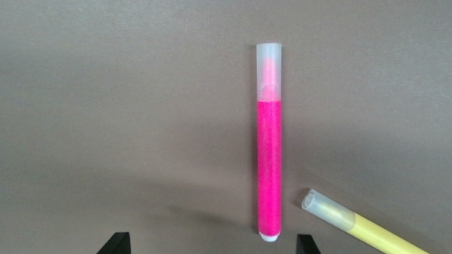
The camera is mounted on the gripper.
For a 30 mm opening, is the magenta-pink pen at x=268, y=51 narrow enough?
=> Yes
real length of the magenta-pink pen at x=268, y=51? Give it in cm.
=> It's about 13 cm long.
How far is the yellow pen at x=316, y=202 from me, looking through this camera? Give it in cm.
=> It's about 20 cm away.
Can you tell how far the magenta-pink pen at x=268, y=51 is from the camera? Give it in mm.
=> Close to 183 mm.
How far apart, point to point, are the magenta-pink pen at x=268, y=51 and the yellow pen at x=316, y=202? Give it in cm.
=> Roughly 11 cm.
